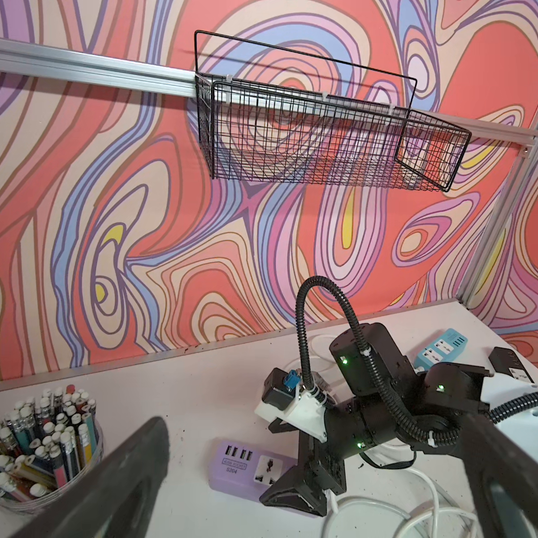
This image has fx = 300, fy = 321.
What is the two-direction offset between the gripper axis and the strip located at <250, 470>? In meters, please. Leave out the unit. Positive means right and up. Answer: [-0.09, -0.33]
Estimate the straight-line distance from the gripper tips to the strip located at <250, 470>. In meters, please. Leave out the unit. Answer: 0.39
